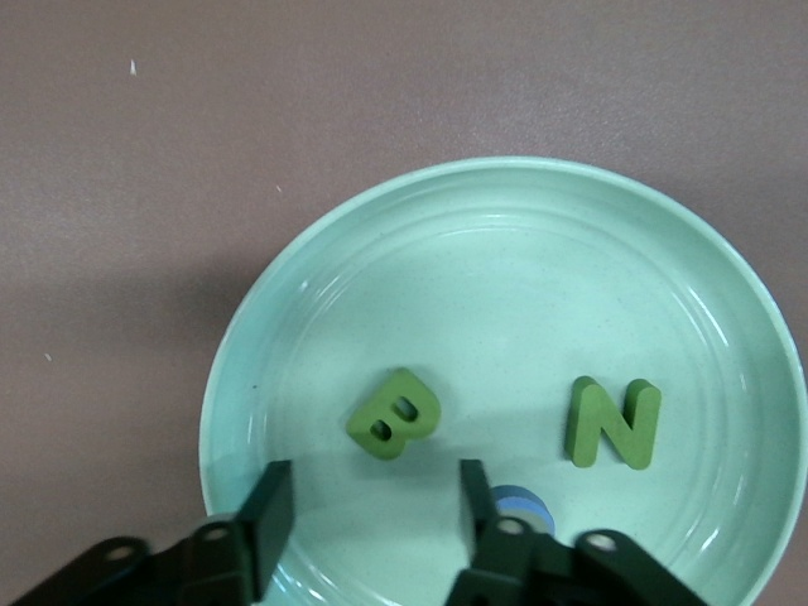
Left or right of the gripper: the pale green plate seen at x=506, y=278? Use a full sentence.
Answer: In this image, the pale green plate seen at x=506, y=278 sits on the gripper's right.
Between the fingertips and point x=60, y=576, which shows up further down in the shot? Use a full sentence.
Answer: Point x=60, y=576 is further down in the shot.
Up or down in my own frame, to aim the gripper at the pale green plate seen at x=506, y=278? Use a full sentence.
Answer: In the gripper's own frame, pointing straight at the pale green plate seen at x=506, y=278 requires the gripper to move up.
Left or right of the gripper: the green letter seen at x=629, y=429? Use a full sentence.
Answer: In this image, the green letter seen at x=629, y=429 sits on the gripper's right.
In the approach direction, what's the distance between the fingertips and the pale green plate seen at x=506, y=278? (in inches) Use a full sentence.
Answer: For the fingertips to be even with the pale green plate seen at x=506, y=278, the arm must advance 0.6 inches.
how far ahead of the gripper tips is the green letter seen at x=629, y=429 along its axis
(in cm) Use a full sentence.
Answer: The forward distance from the fingertips along the tool axis to the green letter seen at x=629, y=429 is 1.1 centimetres.
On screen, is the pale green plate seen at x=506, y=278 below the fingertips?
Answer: No.
